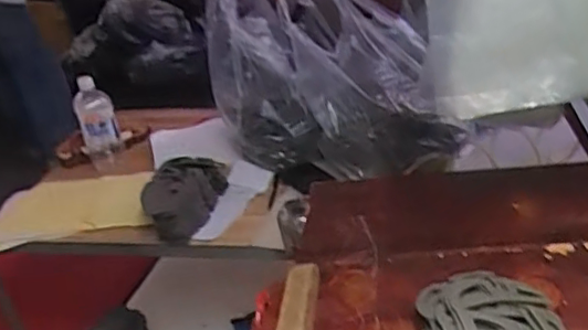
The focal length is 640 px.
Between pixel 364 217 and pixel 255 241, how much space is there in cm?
40.8

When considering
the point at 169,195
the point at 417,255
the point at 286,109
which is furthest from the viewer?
the point at 286,109

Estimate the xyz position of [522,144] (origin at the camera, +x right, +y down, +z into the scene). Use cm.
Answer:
(45.2, -4.2, 124.3)

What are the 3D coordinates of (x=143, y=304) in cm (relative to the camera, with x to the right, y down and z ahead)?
(-37.7, 35.0, 165.1)

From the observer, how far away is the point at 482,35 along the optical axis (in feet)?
2.003

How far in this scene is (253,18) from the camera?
1274 mm

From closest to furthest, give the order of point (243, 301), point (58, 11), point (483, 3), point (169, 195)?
point (483, 3) < point (169, 195) < point (243, 301) < point (58, 11)

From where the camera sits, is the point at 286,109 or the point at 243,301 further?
the point at 243,301

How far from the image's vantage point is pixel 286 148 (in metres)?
1.339

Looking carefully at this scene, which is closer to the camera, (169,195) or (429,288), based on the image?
(429,288)

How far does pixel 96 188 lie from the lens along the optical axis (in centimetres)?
144.5

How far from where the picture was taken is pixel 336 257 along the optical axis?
0.774 meters

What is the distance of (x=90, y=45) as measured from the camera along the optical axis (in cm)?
276.9

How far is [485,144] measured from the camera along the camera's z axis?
124.9 cm

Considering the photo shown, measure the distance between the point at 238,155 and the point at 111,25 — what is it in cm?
156.9

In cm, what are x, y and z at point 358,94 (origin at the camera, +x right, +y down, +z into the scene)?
(11.9, -13.0, 117.9)

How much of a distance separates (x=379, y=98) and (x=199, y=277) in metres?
0.717

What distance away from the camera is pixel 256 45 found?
50.23 inches

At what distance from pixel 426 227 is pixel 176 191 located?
0.578 m

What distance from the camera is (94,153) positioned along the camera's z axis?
4.672ft

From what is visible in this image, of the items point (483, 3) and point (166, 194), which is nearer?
point (483, 3)

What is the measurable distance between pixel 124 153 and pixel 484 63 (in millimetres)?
1045

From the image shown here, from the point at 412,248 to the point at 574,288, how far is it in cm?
18.6
